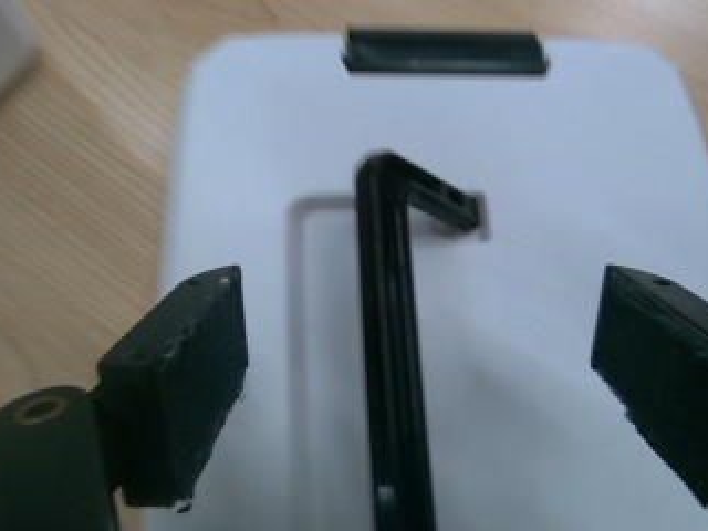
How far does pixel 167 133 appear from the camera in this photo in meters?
0.176

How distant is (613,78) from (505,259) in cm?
9.5

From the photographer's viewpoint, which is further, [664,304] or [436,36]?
[436,36]

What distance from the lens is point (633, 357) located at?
79 mm

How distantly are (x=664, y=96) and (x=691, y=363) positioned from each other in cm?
16.8

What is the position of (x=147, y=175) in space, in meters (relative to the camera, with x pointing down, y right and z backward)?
(-0.031, -0.072, -0.171)

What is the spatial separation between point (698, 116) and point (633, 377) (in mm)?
171

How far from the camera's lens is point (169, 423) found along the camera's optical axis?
0.219 ft

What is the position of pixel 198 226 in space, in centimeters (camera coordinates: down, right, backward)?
(-1.3, -5.1, -16.1)

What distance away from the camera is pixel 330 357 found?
15.1 cm

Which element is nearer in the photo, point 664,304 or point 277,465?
point 664,304

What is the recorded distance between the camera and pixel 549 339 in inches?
6.16

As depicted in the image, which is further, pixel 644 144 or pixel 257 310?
pixel 644 144

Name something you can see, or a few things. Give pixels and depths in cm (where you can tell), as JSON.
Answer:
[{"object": "lid", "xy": [574, 200], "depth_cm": 17.3}, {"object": "black raised handle", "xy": [390, 332]}, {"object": "black clip", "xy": [445, 51], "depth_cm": 18.4}]

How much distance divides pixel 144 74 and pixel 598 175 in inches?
6.88

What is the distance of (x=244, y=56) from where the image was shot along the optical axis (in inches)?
7.18

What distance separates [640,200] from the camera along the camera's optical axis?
0.572 ft

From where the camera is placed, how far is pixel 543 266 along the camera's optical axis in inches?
6.47
